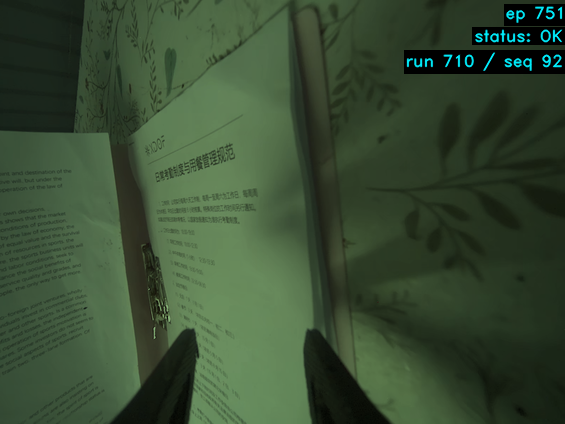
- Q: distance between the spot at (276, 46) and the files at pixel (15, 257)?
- 0.233m
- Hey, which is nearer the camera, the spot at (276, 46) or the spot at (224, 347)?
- the spot at (276, 46)
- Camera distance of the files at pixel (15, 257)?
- 0.158m
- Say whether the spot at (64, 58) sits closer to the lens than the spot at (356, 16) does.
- no
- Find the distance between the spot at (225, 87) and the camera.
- 0.129m
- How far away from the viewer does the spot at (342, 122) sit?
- 0.094m
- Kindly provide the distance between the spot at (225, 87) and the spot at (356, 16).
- 0.073m
